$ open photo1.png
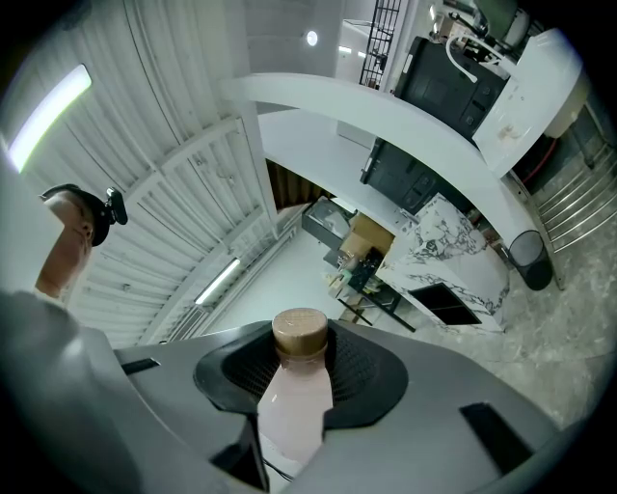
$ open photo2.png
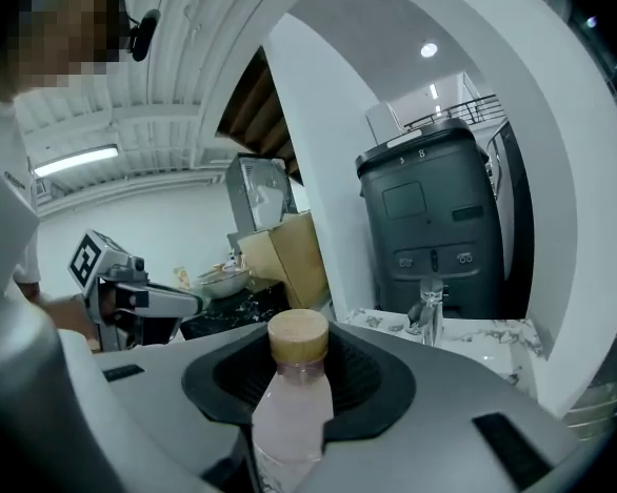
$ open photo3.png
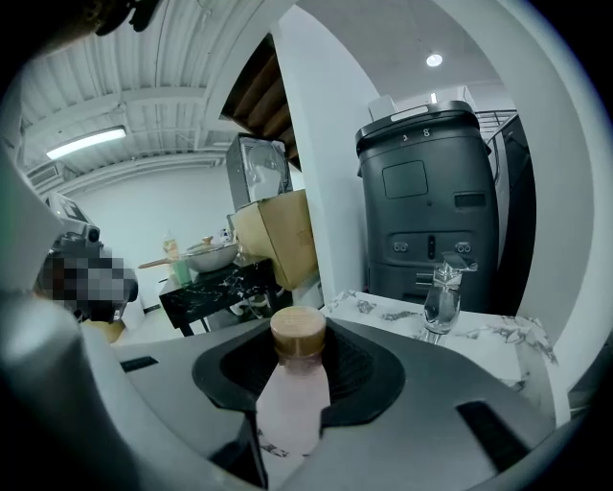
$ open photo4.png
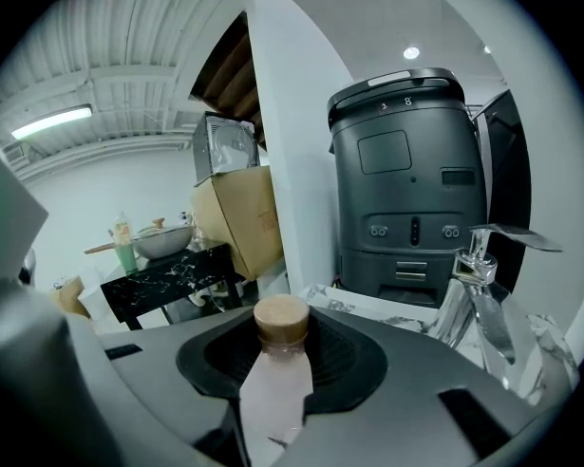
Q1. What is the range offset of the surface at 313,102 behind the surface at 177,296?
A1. About 0.27m.

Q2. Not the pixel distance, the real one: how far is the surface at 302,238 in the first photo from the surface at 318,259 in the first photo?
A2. About 0.74m.

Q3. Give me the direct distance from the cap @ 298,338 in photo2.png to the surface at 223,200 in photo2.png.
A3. About 3.42m.

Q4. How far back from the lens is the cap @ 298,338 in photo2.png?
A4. About 0.08m.

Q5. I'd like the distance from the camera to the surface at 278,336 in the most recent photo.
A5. About 0.08m.

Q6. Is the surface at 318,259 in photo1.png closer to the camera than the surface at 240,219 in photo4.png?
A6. No.

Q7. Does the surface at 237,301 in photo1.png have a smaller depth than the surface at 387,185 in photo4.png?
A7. No.

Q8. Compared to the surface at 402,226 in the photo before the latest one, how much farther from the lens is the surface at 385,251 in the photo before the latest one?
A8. About 0.08m.

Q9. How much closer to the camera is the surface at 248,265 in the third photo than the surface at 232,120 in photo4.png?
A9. 0.54m.

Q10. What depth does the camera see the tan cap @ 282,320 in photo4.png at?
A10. About 0.08m.

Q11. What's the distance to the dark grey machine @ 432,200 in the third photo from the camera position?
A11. About 0.39m.

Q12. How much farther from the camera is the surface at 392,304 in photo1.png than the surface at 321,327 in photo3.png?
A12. 1.18m.

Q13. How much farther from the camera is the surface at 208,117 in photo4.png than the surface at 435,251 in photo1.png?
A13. 0.51m.

